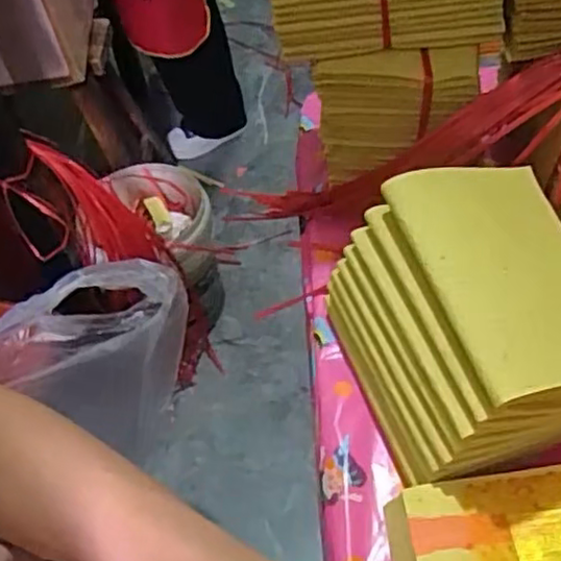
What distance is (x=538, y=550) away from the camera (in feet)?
1.222

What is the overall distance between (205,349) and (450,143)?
996mm

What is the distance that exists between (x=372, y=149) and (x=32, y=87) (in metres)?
0.899

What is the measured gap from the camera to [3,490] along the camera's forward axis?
0.354 meters

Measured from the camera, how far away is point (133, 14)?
56.88 inches

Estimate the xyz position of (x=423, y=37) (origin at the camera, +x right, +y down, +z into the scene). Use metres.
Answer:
(0.104, -0.175, 0.493)

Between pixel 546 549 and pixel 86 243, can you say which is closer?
pixel 546 549

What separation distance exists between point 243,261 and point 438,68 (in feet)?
3.627

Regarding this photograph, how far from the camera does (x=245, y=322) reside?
150.4 cm

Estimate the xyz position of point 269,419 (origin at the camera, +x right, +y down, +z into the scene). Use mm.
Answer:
(-19, 268, 1344)

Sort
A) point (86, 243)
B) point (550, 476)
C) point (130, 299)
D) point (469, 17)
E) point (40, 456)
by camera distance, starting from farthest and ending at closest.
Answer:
point (86, 243) > point (130, 299) > point (469, 17) > point (550, 476) > point (40, 456)

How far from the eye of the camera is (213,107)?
178.2 centimetres

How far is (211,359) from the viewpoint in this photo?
1424 mm

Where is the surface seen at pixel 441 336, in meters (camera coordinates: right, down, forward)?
(0.091, 0.031, 0.388)

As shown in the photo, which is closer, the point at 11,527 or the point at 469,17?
the point at 11,527

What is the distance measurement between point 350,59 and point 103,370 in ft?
1.599

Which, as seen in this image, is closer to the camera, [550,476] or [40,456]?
[40,456]

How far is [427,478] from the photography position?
40.5 cm

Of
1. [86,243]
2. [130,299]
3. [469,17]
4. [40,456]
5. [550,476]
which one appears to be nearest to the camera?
[40,456]

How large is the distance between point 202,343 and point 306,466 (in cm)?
33.4

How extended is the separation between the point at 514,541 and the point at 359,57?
0.339 meters

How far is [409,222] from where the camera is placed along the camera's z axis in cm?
41.3

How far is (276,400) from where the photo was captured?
1.355 m
